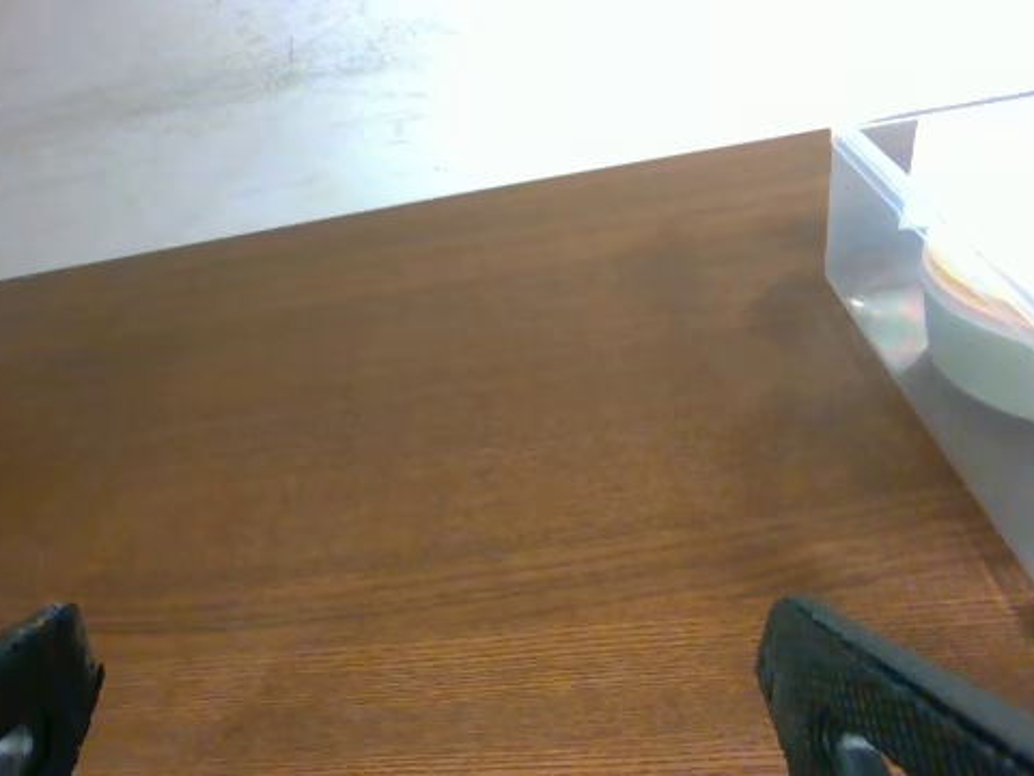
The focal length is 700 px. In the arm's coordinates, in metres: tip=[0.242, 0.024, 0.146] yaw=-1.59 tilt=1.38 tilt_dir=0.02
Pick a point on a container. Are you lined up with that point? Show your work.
Container: pixel (1032, 223)
Where the gripper would land if lowered straight down: below the image
Offset right in the image ≈ 0.249 m
Offset up in the image ≈ 0.231 m
Image right, in the arm's axes = (cos(yaw), sin(yaw)) = (cos(-1.59), sin(-1.59)) = (-0.019, -1.000)
Image up, in the arm's axes = (-sin(yaw), cos(yaw)) = (1.000, -0.019)
Move = offset right × image right + offset up × image up = 0.249 × (-0.019, -1.000) + 0.231 × (1.000, -0.019) = (0.226, -0.253) m
New position = tip + move = (0.242, 0.024) + (0.226, -0.253) = (0.468, -0.229) m
Length of the move = √(0.226² + (-0.253)²) = 0.339 m
Lined up (within 0.02 m)? 0.339 ≥ 0.02, so no
